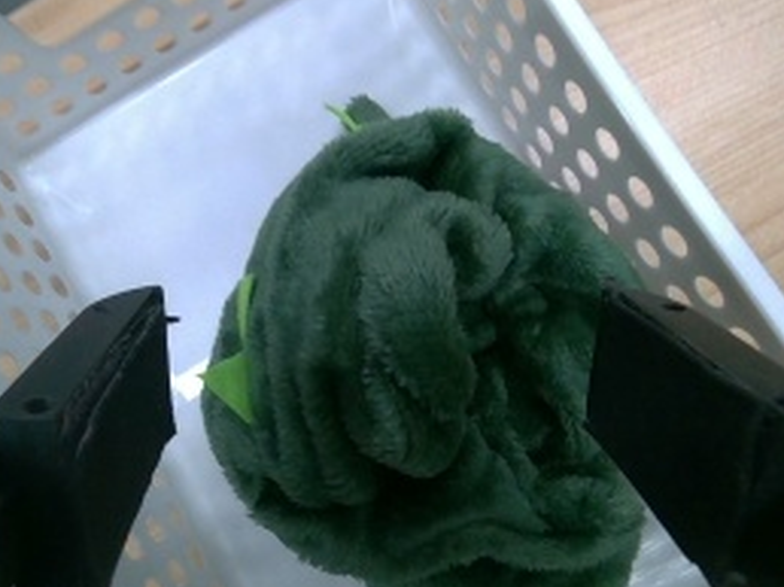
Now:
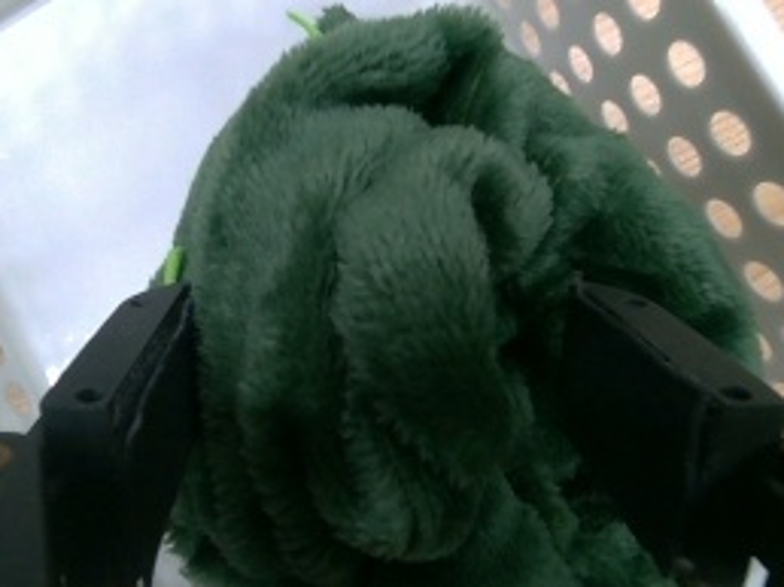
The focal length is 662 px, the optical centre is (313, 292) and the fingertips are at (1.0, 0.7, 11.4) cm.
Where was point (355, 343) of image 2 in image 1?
[371, 324]
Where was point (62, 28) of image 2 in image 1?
[150, 114]
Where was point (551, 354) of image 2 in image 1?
[520, 353]
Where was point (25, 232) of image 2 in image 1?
[118, 270]
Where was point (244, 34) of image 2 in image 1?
[290, 116]
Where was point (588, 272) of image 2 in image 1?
[545, 292]
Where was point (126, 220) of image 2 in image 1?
[194, 260]
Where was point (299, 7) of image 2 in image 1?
[333, 100]
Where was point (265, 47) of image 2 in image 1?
[306, 124]
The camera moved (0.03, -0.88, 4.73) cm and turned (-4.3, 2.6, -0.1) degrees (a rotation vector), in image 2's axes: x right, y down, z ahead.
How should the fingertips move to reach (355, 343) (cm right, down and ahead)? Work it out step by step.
In image 1: (371, 324)
Lens distortion: small
Corrected for the turn = (371, 324) rotated by (4.3, -2.6, 0.1) degrees = (341, 274)
Parallax in y = 274 - 343 = -69 px
Pixels from centre = 274 - 292 = -18 px
Depth = (focal length * move down - pixels from centre * move ahead) / parallax = (662 * (-0.88) - (-18) * 4.73) / (-69) = (-582.56 - (-85.14)) / (-69) = -497.42 / (-69) = 7.2 cm
Right of the camera = (x - centre x) * depth / focal length = (355 - 313) * 7.2 / 662 = 0.5 cm
Down from the camera = (y - centre y) * depth / focal length = (343 - 292) * 7.2 / 662 = 0.6 cm
From the fingertips = (right, down, depth) - fingertips = (0.5, 0.6, 7.2) - (1.0, 0.7, 11.4) = (-0.5, -0.1, -4.2) cm
Between the fingers? maybe
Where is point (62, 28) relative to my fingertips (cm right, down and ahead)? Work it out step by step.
In image 1: (150, 114)
Lens distortion: small
Corrected for the turn = (150, 114) rotated by (4.3, -2.6, 0.1) degrees = (114, 57)
Parallax in x = 114 - 62 = 52 px
Pixels from centre = 114 - 313 = -199 px
Depth = (focal length * move right - pixels from centre * move ahead) / parallax = (662 * 0.03 - (-199) * 4.73) / 52 = (19.86 - (-941.27)) / 52 = 961.13 / 52 = 18.5 cm
Right of the camera = (x - centre x) * depth / focal length = (62 - 313) * 18.5 / 662 = -7.0 cm
Down from the camera = (y - centre y) * depth / focal length = (28 - 292) * 18.5 / 662 = -7.4 cm
From the fingertips = (right, down, depth) - fingertips = (-7.0, -7.4, 18.5) - (1.0, 0.7, 11.4) = (-8.0, -8.1, 7.1) cm
Between the fingers? no
